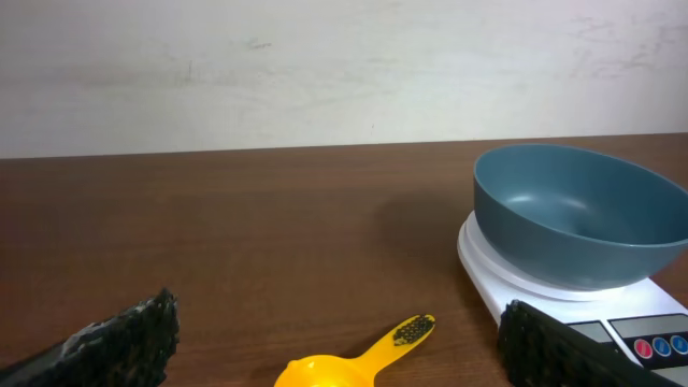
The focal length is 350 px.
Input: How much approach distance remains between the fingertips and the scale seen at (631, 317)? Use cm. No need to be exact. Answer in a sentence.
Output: The scale seen at (631, 317) lies ahead of the gripper tips, along the gripper axis, by 13 cm.
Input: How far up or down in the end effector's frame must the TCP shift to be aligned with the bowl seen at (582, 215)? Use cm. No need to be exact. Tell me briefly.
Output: Go 10 cm down.
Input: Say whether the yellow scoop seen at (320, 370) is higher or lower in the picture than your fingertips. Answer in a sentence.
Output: In the picture, the yellow scoop seen at (320, 370) appears lower than the fingertips.
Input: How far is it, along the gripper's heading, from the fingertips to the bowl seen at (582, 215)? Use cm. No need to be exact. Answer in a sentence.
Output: Moving straight along its axis, the tool tip reaches the level of the bowl seen at (582, 215) after 24 cm.
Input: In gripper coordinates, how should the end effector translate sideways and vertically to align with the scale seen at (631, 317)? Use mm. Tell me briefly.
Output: Go 228 mm to the right and 137 mm down.
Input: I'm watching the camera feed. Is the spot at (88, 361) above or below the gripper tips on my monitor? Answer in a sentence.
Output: In the image, the spot at (88, 361) is below the gripper tips.
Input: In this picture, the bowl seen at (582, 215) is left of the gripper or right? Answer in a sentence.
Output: To center on the bowl seen at (582, 215), the arm must translate right.
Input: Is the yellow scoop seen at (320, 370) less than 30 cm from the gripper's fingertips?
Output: yes
